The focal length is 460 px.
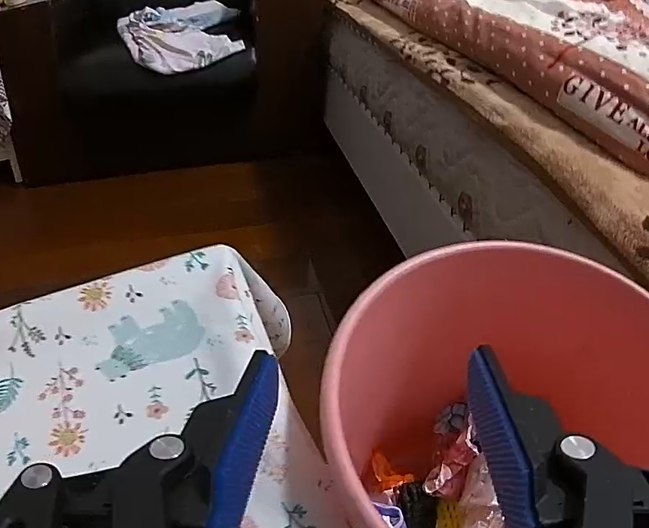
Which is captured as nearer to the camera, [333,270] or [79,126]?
[333,270]

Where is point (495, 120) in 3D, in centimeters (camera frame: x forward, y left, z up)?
(53.9, -21.4, 18.1)

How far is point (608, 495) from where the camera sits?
0.059 metres

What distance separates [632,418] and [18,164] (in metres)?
1.478

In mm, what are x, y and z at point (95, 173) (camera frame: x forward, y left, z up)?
(1215, 670, 251)

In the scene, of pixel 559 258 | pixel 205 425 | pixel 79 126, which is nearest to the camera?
pixel 205 425

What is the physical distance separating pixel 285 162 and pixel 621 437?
47.46 inches

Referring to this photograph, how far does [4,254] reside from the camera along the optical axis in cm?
99.6

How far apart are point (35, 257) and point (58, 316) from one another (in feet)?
3.083

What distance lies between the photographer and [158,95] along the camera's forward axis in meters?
1.075

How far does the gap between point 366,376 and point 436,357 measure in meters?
0.084

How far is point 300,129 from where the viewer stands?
128.1 cm

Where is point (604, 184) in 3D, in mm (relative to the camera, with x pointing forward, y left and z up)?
(405, -284, 79)

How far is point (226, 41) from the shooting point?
43.21 inches

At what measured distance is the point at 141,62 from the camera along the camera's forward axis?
40.86 inches

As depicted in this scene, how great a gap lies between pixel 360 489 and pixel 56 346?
187mm

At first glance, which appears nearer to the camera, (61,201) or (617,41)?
(617,41)

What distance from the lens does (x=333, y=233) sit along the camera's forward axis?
1103 mm

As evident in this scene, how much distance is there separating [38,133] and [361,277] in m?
0.970

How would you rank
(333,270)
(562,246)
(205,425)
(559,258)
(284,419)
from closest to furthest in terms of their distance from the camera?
(205,425) < (284,419) < (559,258) < (562,246) < (333,270)

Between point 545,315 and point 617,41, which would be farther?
point 617,41

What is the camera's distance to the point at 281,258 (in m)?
1.034

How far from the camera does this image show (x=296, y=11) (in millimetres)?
1062
